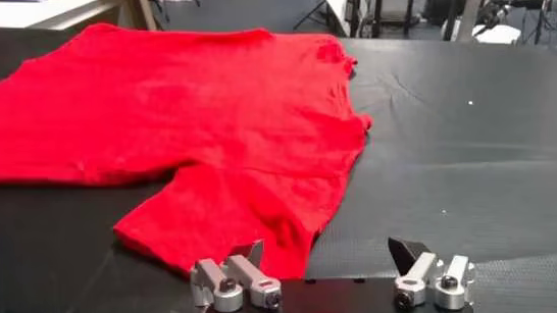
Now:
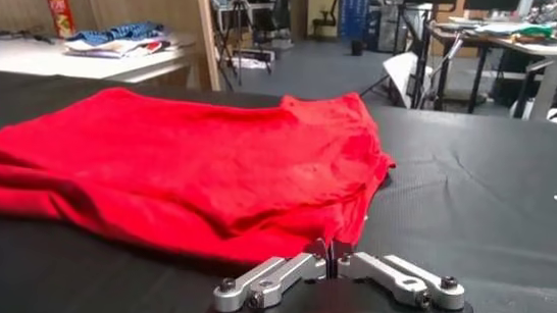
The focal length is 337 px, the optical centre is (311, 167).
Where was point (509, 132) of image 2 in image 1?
[438, 53]
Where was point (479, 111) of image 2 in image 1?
[414, 32]
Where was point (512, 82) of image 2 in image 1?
[443, 0]
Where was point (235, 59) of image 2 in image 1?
out of view
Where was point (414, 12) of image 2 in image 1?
out of view
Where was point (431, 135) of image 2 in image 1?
[375, 61]
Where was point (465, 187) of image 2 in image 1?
[405, 102]
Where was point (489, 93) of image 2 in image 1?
[422, 13]
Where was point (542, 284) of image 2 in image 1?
[458, 163]
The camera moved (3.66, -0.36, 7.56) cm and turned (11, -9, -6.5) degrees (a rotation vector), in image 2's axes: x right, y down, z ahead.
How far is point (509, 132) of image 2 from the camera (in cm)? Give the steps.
Match in image 1: (438, 53)
Lens distortion: small
Without the rotation = (438, 53) rotated by (-11, 9, 6.5) degrees = (505, 134)
Shift in x = 505 - 509 = -4 px, too small to triangulate
Depth by eye ≈ 49.3 cm
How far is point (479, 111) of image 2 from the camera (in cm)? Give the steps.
Match in image 1: (414, 32)
Lens distortion: small
Without the rotation = (414, 32) rotated by (-11, 9, 6.5) degrees = (479, 112)
Shift in y = 112 - 111 = 1 px, too small to triangulate
Depth by eye ≈ 308.2 cm
